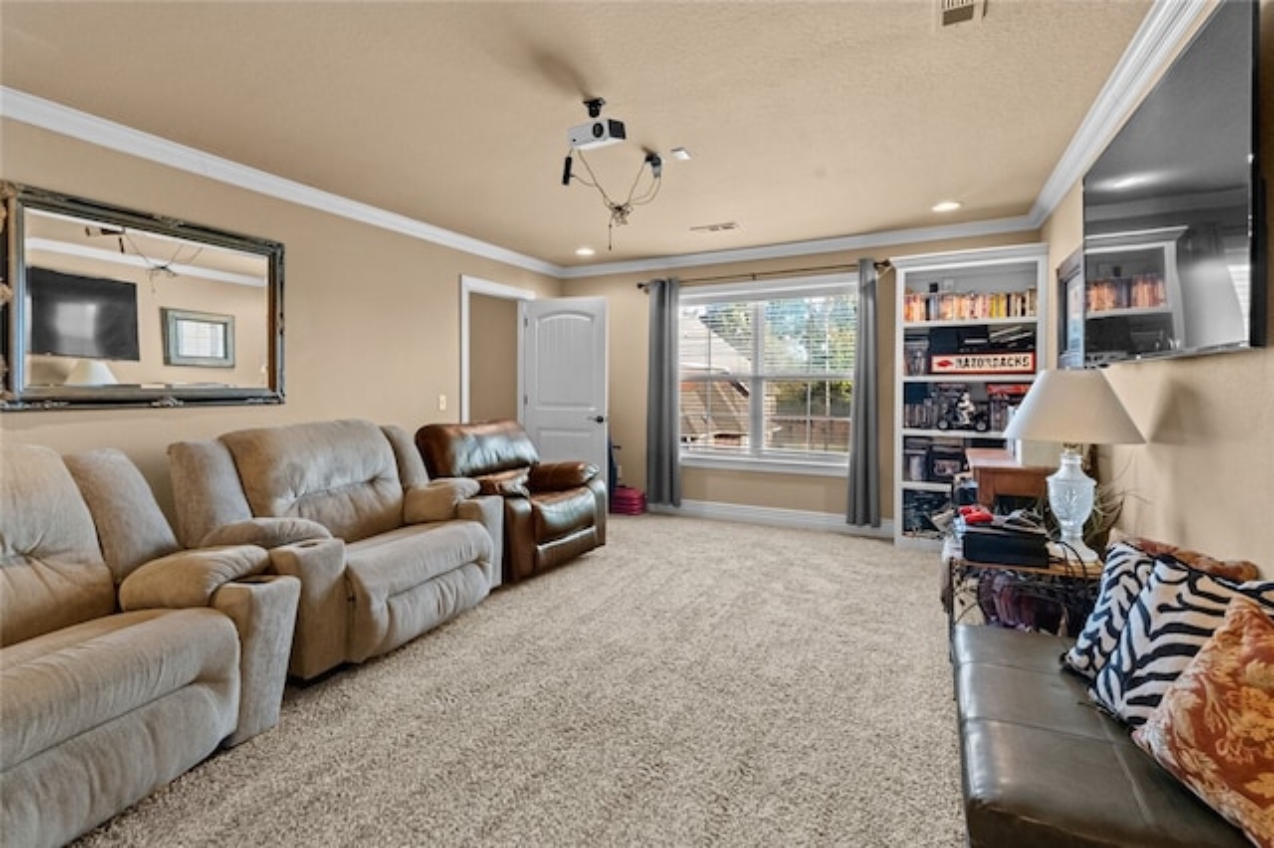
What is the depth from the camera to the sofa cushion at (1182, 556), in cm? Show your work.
Edges: (1118, 541), (1262, 574)
Actual size across the view ≈ 36.9 cm
Apparent size = √((1262 − 1118)² + (574 − 541)²) = 148 px
Focal length ≈ 620 px
Depth = focal length × actual size / apparent size = 620 × 36.9 / 148 = 154.6 cm
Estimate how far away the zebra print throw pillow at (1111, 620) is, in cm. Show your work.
Edges: (1134, 545), (1077, 674)
Actual size across the view ≈ 36.4 cm
Apparent size = √((1134 − 1077)² + (674 − 545)²) = 141 px
Depth = focal length × actual size / apparent size = 620 × 36.4 / 141 = 160.1 cm
